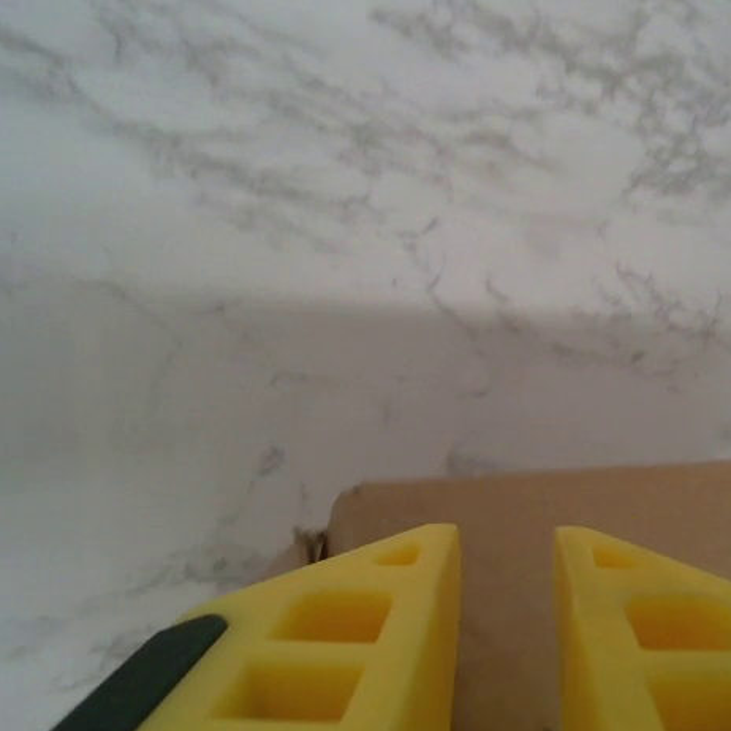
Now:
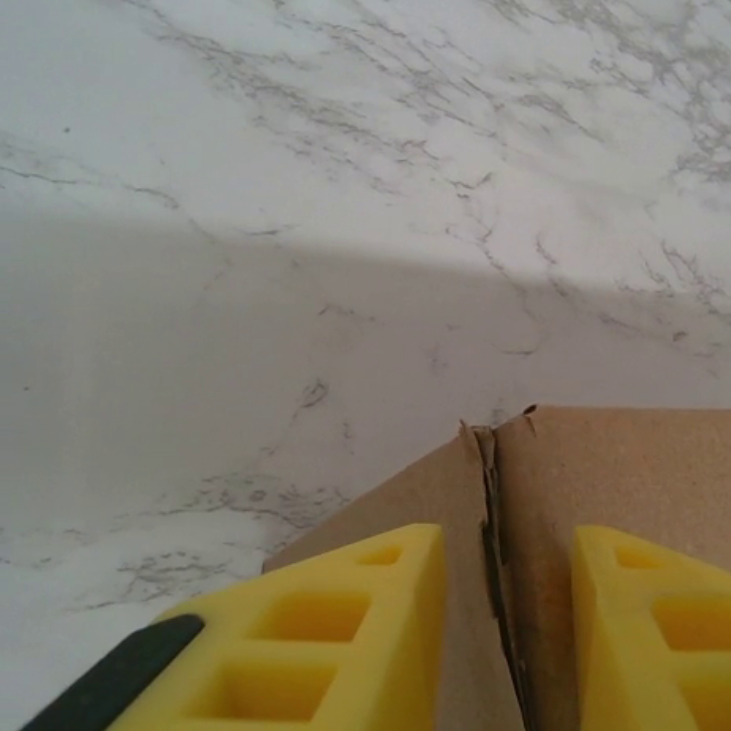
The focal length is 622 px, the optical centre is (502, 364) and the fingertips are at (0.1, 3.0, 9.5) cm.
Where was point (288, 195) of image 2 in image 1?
[233, 269]
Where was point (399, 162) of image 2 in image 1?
[342, 220]
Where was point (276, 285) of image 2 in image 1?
[226, 359]
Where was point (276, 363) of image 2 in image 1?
[230, 435]
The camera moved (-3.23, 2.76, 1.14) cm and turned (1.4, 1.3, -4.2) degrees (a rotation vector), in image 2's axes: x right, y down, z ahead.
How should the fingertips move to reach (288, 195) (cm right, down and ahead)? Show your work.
Same point in image 1: (233, 269)
Lens distortion: small
Without the rotation = (233, 269) rotated by (-1.4, -1.3, 4.2) degrees = (224, 264)
Parallax in y = 264 - 195 = 69 px
Pixels from centre = 264 - 364 = -100 px
Depth = (focal length * move down - pixels from centre * move ahead) / parallax = (622 * 2.76 - (-100) * 1.14) / 69 = (1716.72 - (-114)) / 69 = 1830.72 / 69 = 26.5 cm
Right of the camera = (x - centre x) * depth / focal length = (288 - 502) * 26.5 / 622 = -9.1 cm
Down from the camera = (y - centre y) * depth / focal length = (195 - 364) * 26.5 / 622 = -7.2 cm
Offset = (right, down, depth) - fingertips = (-9.1, -7.2, 26.5) - (0.1, 3.0, 9.5) = (-9.2, -10.2, 17.0) cm
Would the fingertips close on that exact spot? no
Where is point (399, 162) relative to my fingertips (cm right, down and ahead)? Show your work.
Same point in image 1: (342, 220)
Lens distortion: small
Without the rotation = (342, 220) rotated by (-1.4, -1.3, 4.2) degrees = (338, 223)
Parallax in x = 338 - 399 = -61 px
Pixels from centre = 338 - 502 = -164 px
Depth = (focal length * move right - pixels from centre * move ahead) / parallax = (622 * (-3.23) - (-164) * 1.14) / (-61) = (-2009.06 - (-186.96)) / (-61) = -1822.1 / (-61) = 29.9 cm
Right of the camera = (x - centre x) * depth / focal length = (399 - 502) * 29.9 / 622 = -5.0 cm
Down from the camera = (y - centre y) * depth / focal length = (162 - 364) * 29.9 / 622 = -9.7 cm
Offset = (right, down, depth) - fingertips = (-5.0, -9.7, 29.9) - (0.1, 3.0, 9.5) = (-5.1, -12.7, 20.4) cm
Would the fingertips close on that exact spot? no
